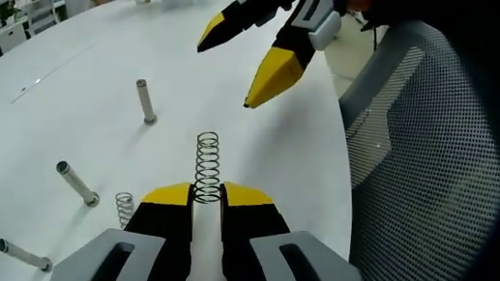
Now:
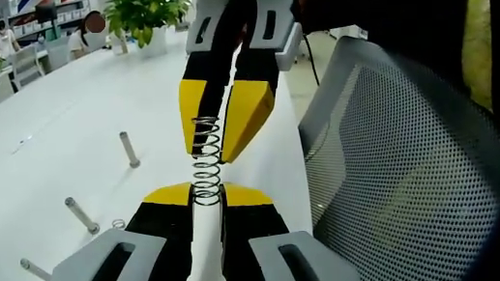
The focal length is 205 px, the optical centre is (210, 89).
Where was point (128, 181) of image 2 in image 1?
[141, 140]
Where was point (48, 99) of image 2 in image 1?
[60, 45]
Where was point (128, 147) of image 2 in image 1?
[144, 99]
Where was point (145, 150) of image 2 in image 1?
[164, 104]
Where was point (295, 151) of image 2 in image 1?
[336, 127]
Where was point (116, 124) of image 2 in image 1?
[133, 71]
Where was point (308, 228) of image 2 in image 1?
[346, 221]
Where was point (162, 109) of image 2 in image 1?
[187, 60]
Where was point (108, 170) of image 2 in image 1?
[118, 125]
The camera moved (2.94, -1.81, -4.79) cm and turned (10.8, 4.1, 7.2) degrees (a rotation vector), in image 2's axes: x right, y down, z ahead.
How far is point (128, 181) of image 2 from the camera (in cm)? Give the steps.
Same point in image 1: (141, 140)
Lens distortion: too large to triangulate
Estimated depth ≈ 24.8 cm
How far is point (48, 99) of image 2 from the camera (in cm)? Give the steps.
Same point in image 1: (60, 45)
Lens distortion: too large to triangulate
Estimated depth ≈ 55.6 cm
